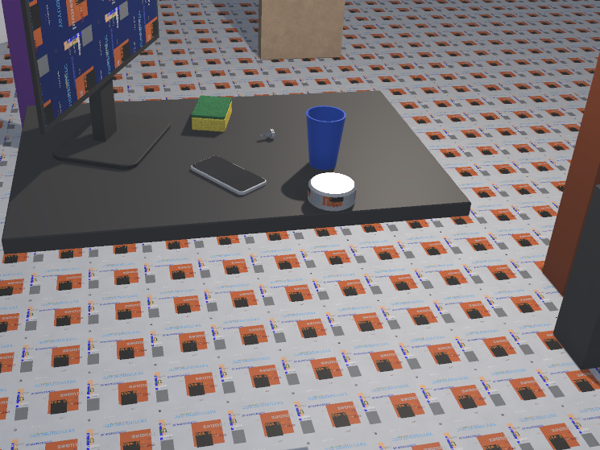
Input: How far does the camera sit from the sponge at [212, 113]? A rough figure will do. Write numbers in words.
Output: one hundred fifty-six centimetres
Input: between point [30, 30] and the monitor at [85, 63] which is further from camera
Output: the monitor at [85, 63]
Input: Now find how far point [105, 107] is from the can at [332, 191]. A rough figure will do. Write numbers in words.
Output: forty-nine centimetres
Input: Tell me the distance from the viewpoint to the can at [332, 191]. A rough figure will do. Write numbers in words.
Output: one hundred thirty centimetres
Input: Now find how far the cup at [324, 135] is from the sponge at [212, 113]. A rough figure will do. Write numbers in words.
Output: twenty-eight centimetres
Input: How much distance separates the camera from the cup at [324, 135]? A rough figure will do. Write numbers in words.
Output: one hundred forty centimetres
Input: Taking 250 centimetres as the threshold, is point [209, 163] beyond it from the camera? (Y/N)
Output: N
